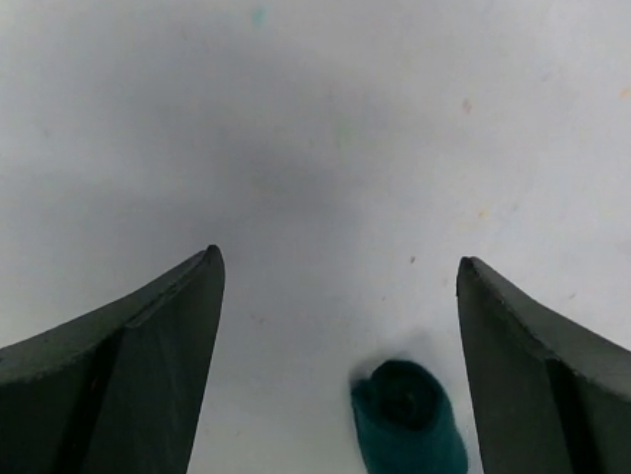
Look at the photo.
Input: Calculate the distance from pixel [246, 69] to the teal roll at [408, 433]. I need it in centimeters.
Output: 17.0
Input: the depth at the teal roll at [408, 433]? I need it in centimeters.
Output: 25.3
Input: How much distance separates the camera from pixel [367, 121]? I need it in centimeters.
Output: 22.6
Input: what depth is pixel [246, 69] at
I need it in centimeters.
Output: 20.1
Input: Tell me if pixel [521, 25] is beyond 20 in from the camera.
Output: Nope.
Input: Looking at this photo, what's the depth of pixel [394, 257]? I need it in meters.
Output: 0.255
